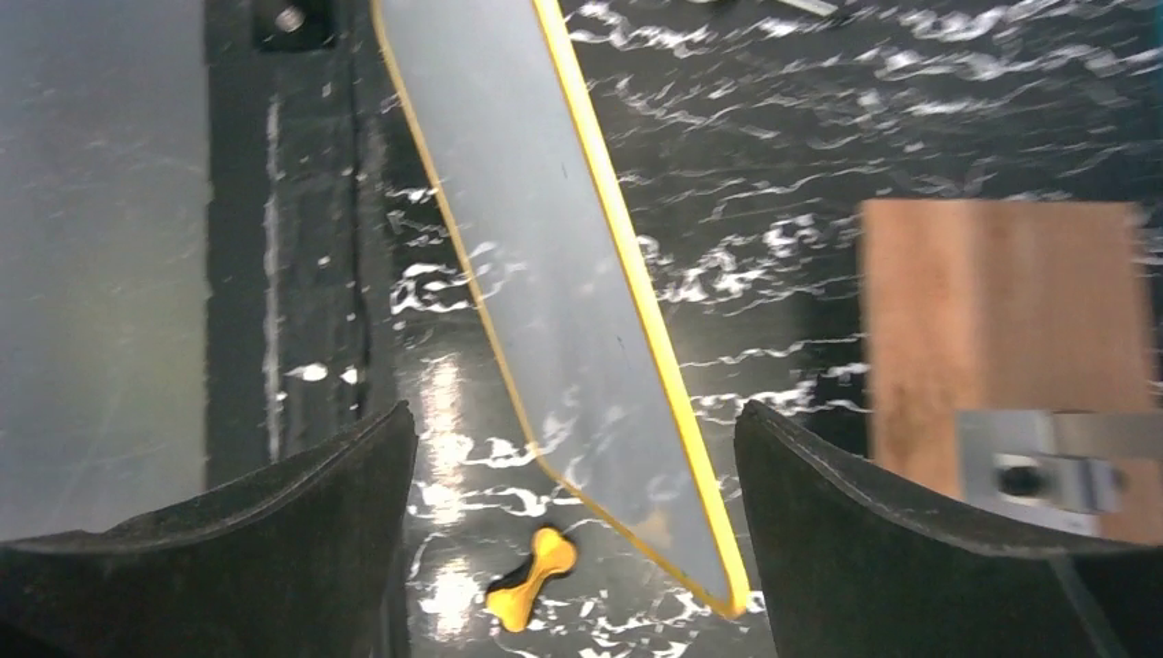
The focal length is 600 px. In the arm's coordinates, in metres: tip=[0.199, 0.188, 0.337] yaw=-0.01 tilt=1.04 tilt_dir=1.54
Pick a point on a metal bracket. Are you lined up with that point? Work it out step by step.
Metal bracket: at (1040, 473)
Where the gripper would land if lowered straight down: (555, 424)
Error right in the picture ≈ 0.335 m
Error up in the picture ≈ -0.039 m
Picture right, in the arm's axes = (cos(yaw), sin(yaw)) = (cos(-0.01), sin(-0.01)) = (1.000, -0.010)
Picture up, in the arm's axes = (-sin(yaw), cos(yaw)) = (0.010, 1.000)
Move = error right · picture right + error up · picture up = 0.335 · (1.000, -0.010) + (-0.039) · (0.010, 1.000) = (0.335, -0.042) m
Goal = tip + move = (0.199, 0.188) + (0.335, -0.042) = (0.534, 0.146) m
Distance to move = √(0.335² + (-0.042)²) = 0.338 m
Lined up (within 0.02 m)? 0.338 ≥ 0.02, so no
